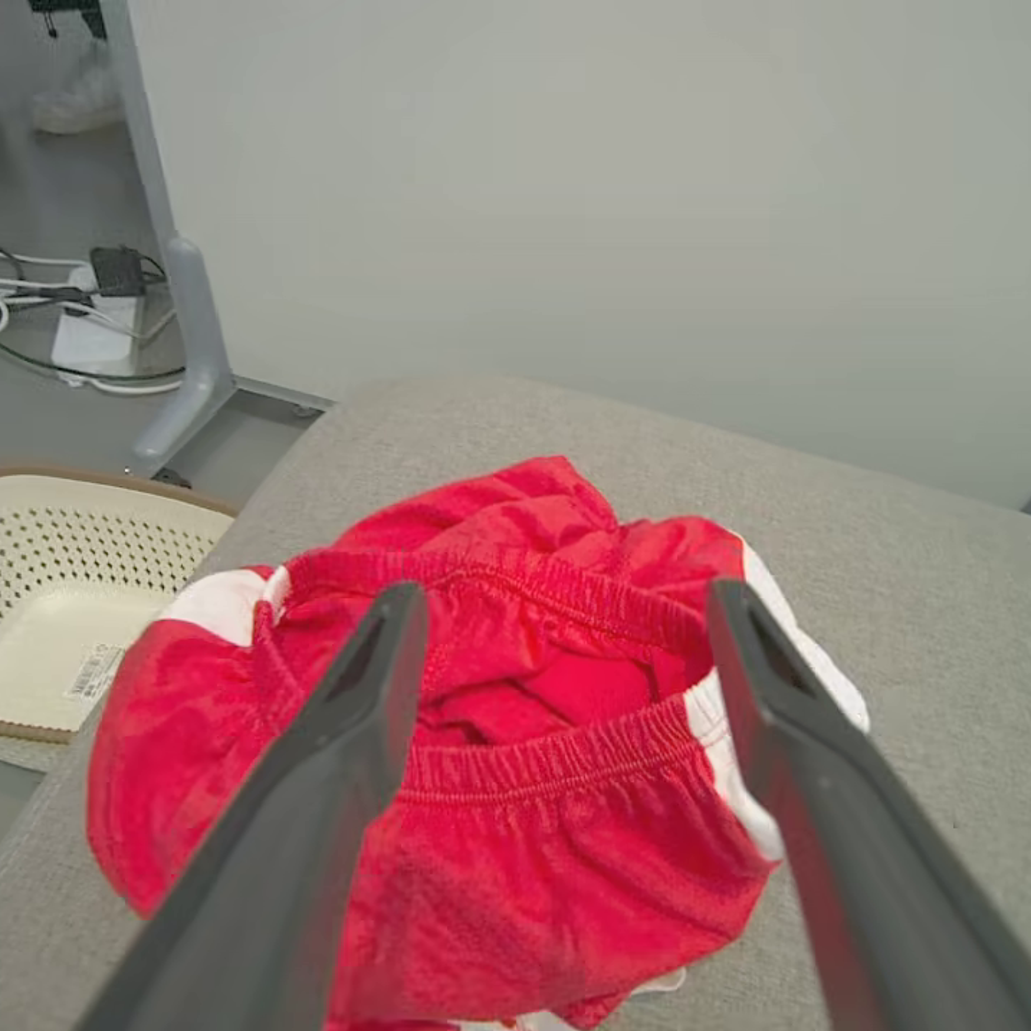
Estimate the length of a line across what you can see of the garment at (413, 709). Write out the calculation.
Actual size ≈ 21.1 cm
Edges: (199, 582), (750, 910)
Size in the image = √((750 − 199)² + (910 − 582)²) = 641 px
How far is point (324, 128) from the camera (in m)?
0.61
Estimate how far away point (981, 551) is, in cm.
41.3
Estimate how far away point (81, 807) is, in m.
0.25
